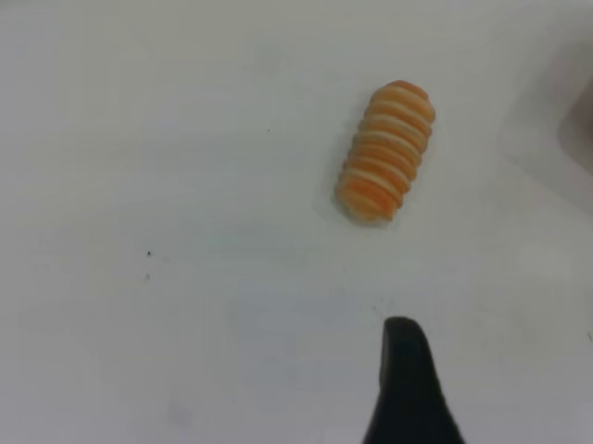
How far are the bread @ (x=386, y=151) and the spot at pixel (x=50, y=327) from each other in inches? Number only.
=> 12.1
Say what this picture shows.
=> An orange, ridged, oblong object lies on a pale surface, with a dark gripper finger reaching in from the bottom edge.
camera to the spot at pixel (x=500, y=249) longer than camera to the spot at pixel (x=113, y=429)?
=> Yep.
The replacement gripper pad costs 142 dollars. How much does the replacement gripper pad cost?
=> 142 dollars
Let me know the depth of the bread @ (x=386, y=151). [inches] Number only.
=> 19.3
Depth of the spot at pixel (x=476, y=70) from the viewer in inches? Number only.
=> 23.1
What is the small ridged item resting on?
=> A white surface
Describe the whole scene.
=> A mostly bare white surface with a few small dark specks fills the view. A ridged orange piece, possibly toy food, lies above and right of the middle, and a blurry black finger points up from the bottom. Part of a brownish-grey object shows at the right edge.
